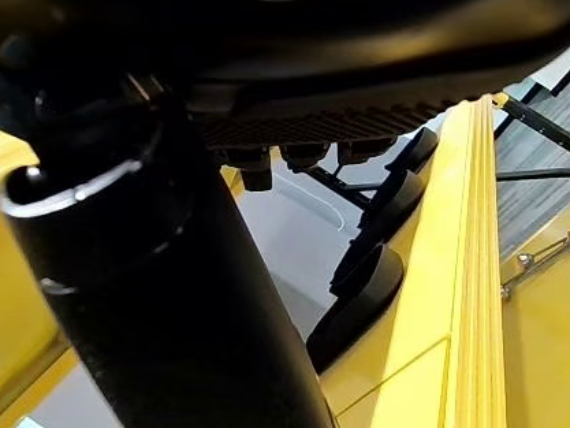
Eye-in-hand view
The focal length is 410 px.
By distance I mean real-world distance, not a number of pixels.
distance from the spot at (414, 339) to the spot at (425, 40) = 41.4cm
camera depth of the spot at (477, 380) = 33.6cm
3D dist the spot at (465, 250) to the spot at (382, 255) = 13.6cm
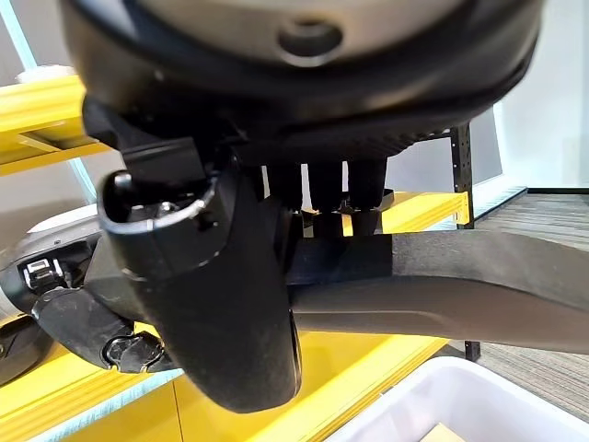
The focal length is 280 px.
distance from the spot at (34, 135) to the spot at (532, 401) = 72.7cm
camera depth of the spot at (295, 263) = 8.8cm
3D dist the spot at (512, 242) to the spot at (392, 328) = 4.5cm
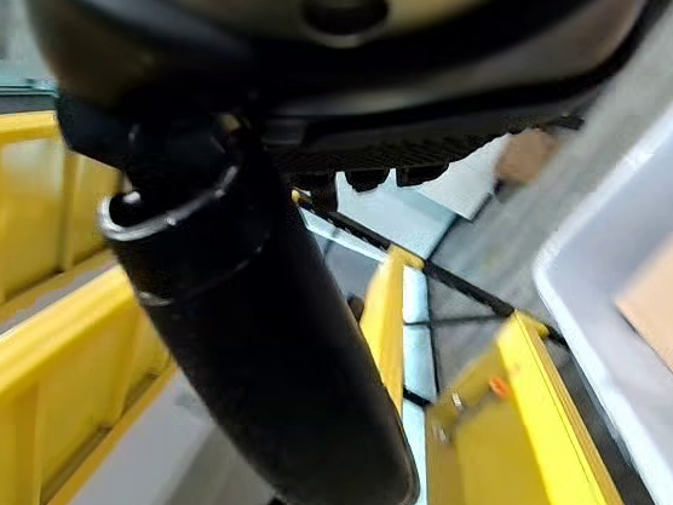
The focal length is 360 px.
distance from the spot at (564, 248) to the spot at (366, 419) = 40.5cm
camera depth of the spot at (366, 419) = 7.5cm
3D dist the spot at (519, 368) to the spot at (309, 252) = 83.5cm
